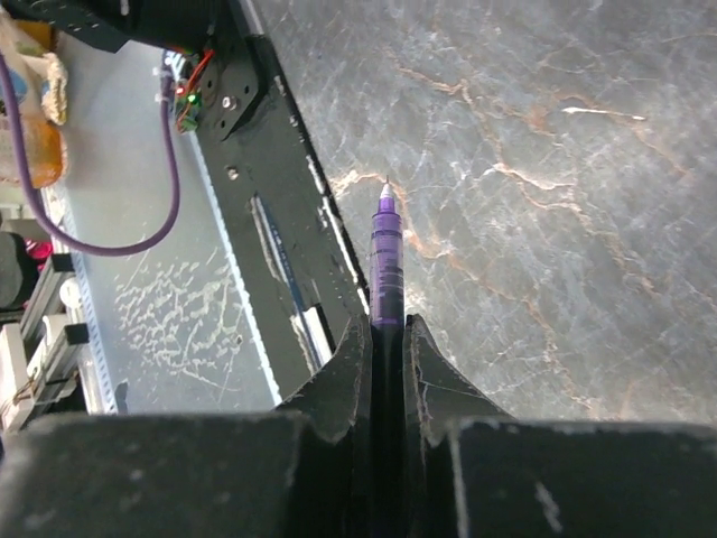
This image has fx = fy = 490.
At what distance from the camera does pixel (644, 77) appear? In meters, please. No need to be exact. About 0.18 meters
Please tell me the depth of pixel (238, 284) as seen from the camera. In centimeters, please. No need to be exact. About 40 centimeters
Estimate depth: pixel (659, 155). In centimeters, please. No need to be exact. About 18 centimeters
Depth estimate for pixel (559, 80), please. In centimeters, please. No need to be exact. About 20 centimeters
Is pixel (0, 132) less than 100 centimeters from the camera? Yes
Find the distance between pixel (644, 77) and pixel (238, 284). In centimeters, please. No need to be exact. About 31 centimeters
